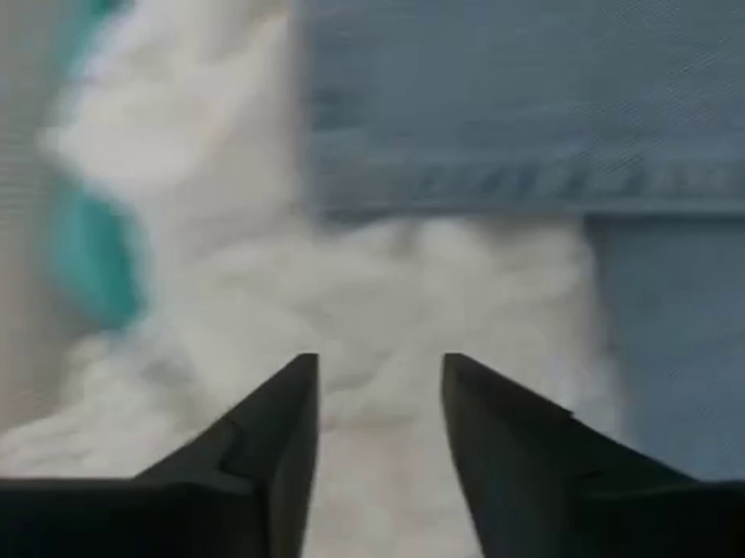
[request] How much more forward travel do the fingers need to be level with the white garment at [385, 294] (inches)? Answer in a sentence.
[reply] The fingertips would draw level with the white garment at [385, 294] after a forward move of 1.5 in.
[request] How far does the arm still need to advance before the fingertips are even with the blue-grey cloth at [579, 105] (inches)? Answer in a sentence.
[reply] Projected onto the approach axis, the distance from the fingertips to the blue-grey cloth at [579, 105] comes to 1.1 in.
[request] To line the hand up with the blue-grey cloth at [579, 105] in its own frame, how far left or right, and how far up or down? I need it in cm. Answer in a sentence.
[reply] The sideways and vertical offset from the gripper's axis to the blue-grey cloth at [579, 105] is 4.4 cm to the right and 5.5 cm up.
